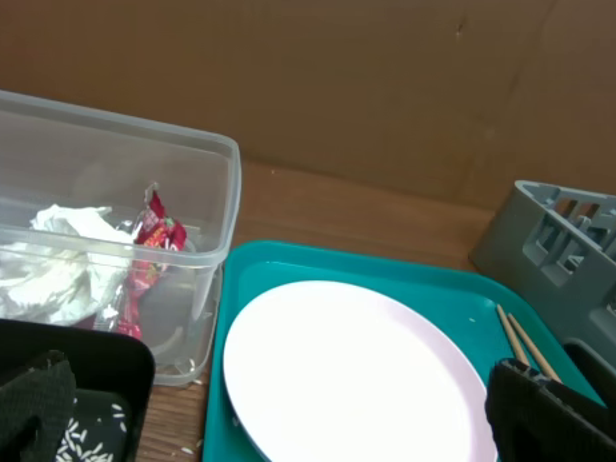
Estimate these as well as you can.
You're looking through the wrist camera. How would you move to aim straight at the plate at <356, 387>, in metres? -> right: 0.052 m / down: 0.164 m
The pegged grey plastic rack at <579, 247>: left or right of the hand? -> right
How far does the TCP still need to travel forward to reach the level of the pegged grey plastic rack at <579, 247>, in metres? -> about 0.276 m
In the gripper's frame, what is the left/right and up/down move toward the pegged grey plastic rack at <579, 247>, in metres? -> right: 0.273 m / down: 0.122 m
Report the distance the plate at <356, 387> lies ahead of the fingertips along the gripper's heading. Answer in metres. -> about 0.150 m
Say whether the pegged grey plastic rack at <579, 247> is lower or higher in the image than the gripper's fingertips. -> higher
